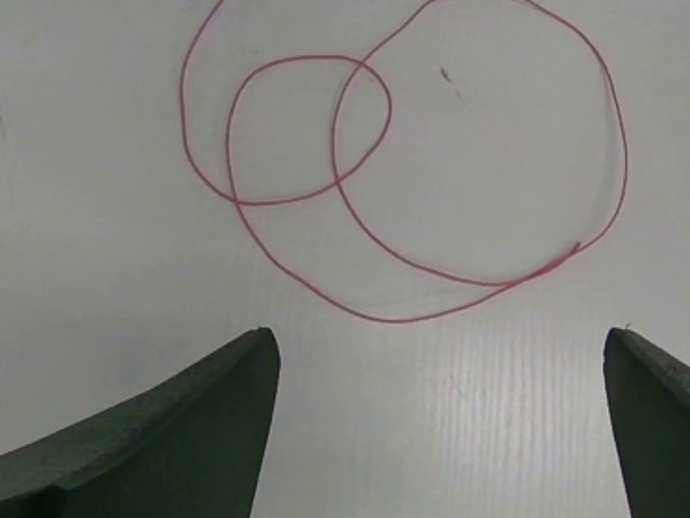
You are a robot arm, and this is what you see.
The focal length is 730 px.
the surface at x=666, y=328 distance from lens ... 31 centimeters.
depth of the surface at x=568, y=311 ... 31 centimeters.
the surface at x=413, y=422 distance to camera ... 30 centimeters.
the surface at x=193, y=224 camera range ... 31 centimeters.
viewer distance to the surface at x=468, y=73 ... 32 centimeters.
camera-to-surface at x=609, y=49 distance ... 33 centimeters.
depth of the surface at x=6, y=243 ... 31 centimeters.
